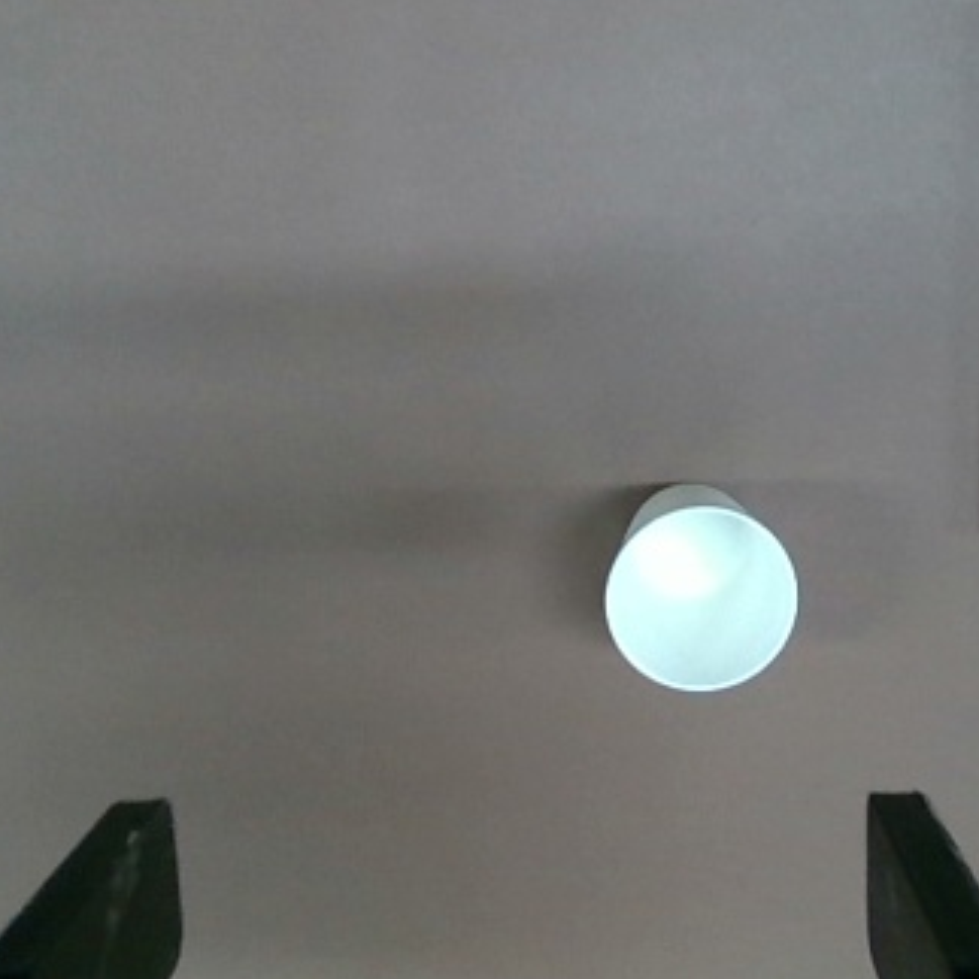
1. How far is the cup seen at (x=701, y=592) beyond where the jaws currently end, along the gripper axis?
The cup seen at (x=701, y=592) is 35.9 centimetres ahead.
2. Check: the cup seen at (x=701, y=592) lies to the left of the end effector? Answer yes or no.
No
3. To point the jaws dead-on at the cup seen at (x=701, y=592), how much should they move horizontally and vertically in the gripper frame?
The gripper should go 6.1 centimetres right and 7.5 centimetres down.
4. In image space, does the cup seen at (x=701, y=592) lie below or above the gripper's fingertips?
In the photo, the cup seen at (x=701, y=592) is above the gripper's fingertips.
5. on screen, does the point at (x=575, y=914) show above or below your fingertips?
The point at (x=575, y=914) appears below the fingertips in the photo.
